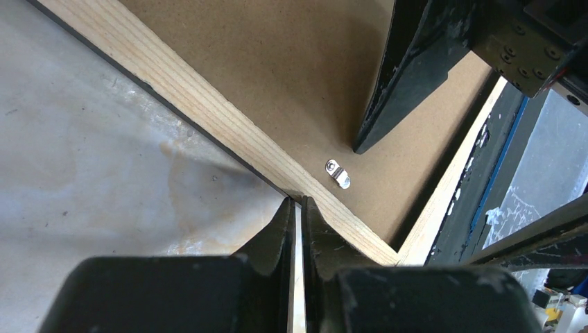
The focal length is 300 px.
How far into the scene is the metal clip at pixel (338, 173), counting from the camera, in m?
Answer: Approximately 0.173 m
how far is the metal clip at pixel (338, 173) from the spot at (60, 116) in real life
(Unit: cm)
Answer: Approximately 12.8 cm
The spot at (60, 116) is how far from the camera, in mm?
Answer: Approximately 101 mm
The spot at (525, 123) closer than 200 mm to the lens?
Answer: No
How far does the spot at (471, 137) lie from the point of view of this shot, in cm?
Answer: Approximately 26.0 cm
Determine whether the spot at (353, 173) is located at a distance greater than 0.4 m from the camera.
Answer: No
